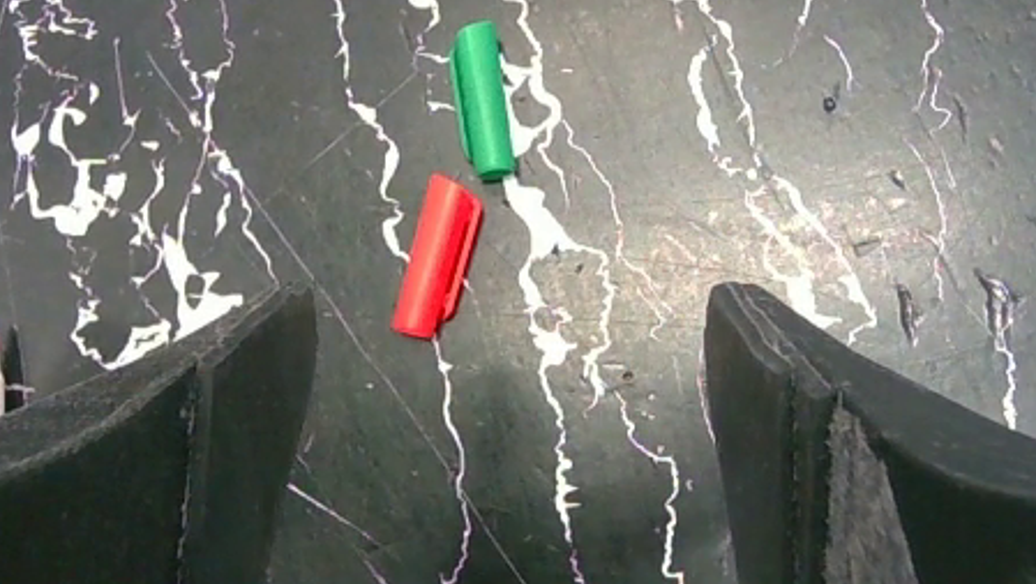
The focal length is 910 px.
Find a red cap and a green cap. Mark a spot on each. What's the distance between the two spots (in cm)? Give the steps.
Red cap: at (451, 218), depth: about 23.6 cm
Green cap: at (476, 75), depth: about 24.3 cm
Gap across the image: about 3.9 cm
Depth gap = 24.3 - 23.6 = 0.7 cm
Straight-line distance = sqrt(gap across the image^2 + depth gap^2) = sqrt(3.9^2 + 0.7^2) = 4.0 cm
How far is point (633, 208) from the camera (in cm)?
24.0
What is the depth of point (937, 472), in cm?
6.9
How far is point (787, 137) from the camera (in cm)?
23.8
